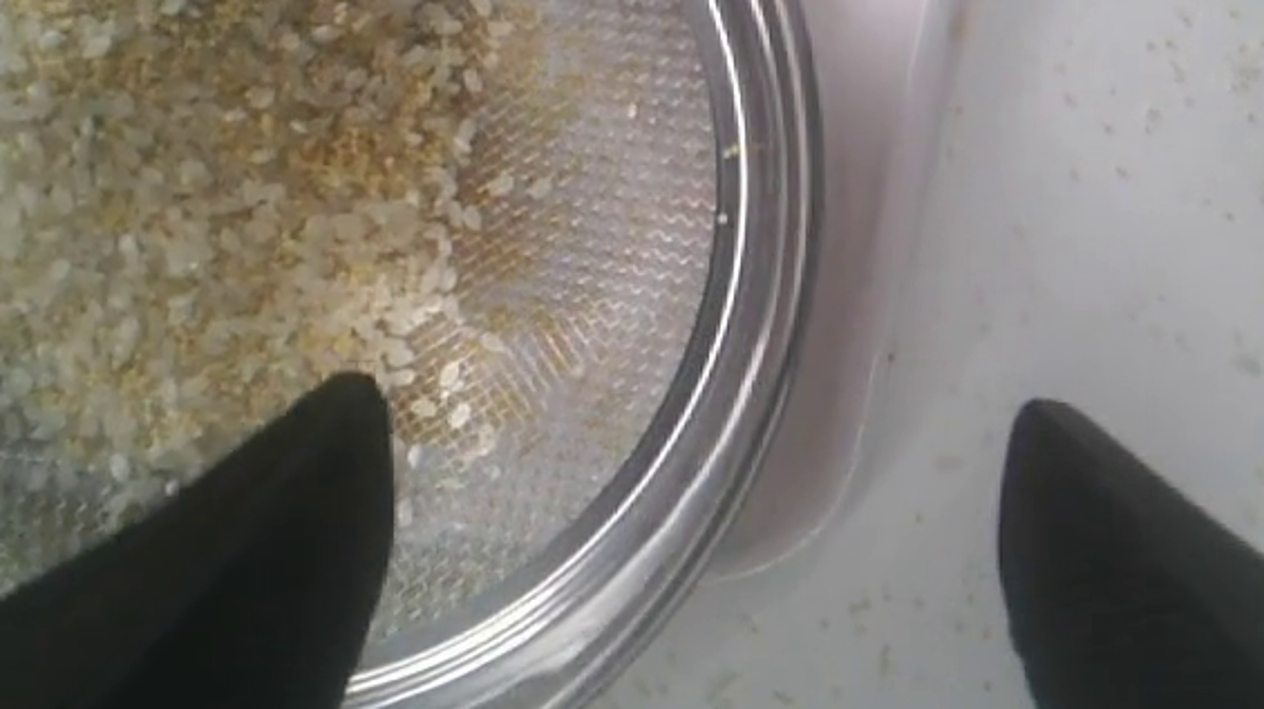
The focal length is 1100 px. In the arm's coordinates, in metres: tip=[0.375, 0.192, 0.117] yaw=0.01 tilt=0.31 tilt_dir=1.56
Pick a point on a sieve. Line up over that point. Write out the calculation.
Sieve: at (638, 282)
Going straight down, the gripper lands at: (697, 359)
Gap right in the image ≈ -0.013 m
Gap up in the image ≈ 0.015 m
Image right, in the arm's axes = (cos(yaw), sin(yaw)) = (cos(0.01), sin(0.01)) = (1.000, 0.010)
Image up, in the arm's axes = (-sin(yaw), cos(yaw)) = (-0.010, 1.000)
Move = gap right × image right + gap up × image up = -0.013 × (1.000, 0.010) + 0.015 × (-0.010, 1.000) = (-0.013, 0.015) m
Goal = tip + move = (0.375, 0.192) + (-0.013, 0.015) = (0.362, 0.207) m
Length of the move = √((-0.013)² + 0.015²) = 0.01985 m
Lined up already (within 0.02 m)? 0.01985 < 0.02, so yes
